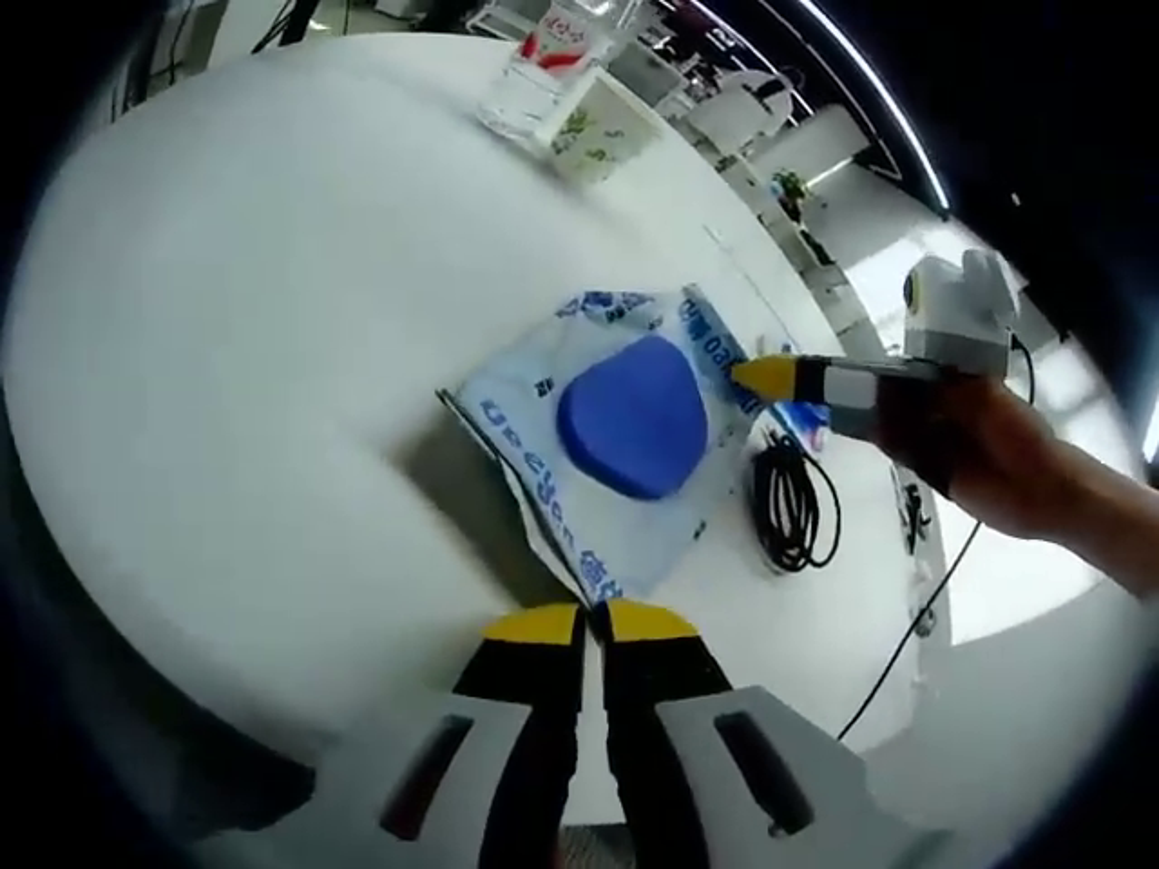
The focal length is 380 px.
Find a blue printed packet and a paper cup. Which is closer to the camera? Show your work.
Blue printed packet: pixel (618, 544), depth ≈ 14.7 cm
Paper cup: pixel (609, 125), depth ≈ 19.9 cm
Comparison: 14.7 < 19.9
Closer: blue printed packet
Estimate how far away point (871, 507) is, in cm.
59.7
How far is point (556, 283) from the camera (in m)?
0.196
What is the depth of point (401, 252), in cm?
13.8
